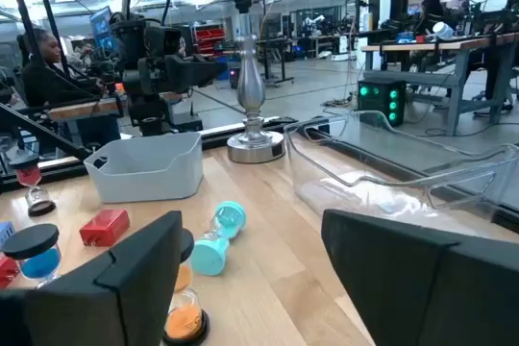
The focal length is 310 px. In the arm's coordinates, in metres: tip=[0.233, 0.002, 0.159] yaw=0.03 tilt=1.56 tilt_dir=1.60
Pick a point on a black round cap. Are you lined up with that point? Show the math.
Black round cap: pixel (32, 240)
Going straight down, the gripper lands: below the image
Offset right in the image ≈ -0.198 m
Offset up in the image ≈ 0.142 m
Image right, in the arm's axes = (cos(yaw), sin(yaw)) = (cos(0.03), sin(0.03)) = (1.000, 0.030)
Image up, in the arm's axes = (-sin(yaw), cos(yaw)) = (-0.030, 1.000)
Move = offset right × image right + offset up × image up = -0.198 × (1.000, 0.030) + 0.142 × (-0.030, 1.000) = (-0.202, 0.136) m
Target = tip + move = (0.233, 0.002) + (-0.202, 0.136) = (0.031, 0.138) m
Distance to move = √((-0.202)² + 0.136²) = 0.244 m
Lined up (within 0.02 m)? 0.244 ≥ 0.02, so no
